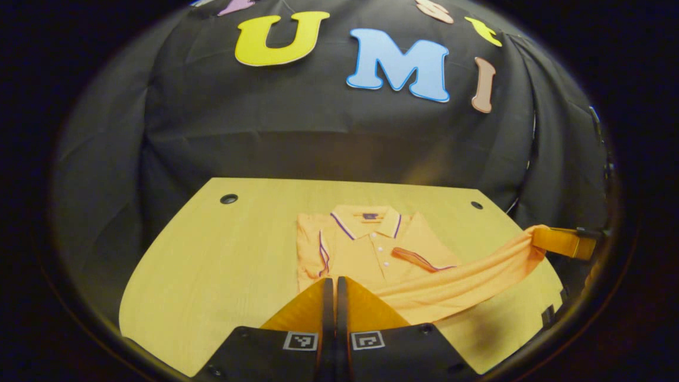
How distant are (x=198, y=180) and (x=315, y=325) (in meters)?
0.856

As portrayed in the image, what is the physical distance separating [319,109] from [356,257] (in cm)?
51.8

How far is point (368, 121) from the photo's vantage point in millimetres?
597

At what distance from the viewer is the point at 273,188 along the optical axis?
1.967ft

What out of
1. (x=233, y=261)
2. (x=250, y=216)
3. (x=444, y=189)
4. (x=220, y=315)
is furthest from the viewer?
(x=444, y=189)

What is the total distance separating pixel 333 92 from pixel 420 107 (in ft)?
0.996

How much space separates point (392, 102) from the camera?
22.23 inches

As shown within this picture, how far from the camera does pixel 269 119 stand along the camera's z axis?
57.7cm

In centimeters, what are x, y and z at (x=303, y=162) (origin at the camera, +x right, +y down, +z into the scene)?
(-12.7, -11.6, 65.4)

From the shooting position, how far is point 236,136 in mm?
592

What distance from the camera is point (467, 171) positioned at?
70.1cm

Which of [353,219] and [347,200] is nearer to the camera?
[353,219]

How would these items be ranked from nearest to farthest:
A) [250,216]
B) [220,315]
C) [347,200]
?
[220,315], [250,216], [347,200]

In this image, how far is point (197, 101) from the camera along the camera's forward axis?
1.660ft

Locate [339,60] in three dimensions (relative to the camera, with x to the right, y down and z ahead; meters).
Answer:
(0.004, -0.506, 0.495)

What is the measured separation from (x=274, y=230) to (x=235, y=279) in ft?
0.545

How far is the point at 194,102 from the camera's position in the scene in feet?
1.659

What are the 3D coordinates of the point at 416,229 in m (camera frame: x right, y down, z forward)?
(0.187, 0.104, 0.418)

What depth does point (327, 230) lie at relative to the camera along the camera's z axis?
416mm

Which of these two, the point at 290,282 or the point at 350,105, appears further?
the point at 350,105

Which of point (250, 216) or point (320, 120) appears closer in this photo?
point (250, 216)

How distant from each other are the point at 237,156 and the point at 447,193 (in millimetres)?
837

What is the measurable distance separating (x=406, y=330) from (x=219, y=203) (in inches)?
22.74
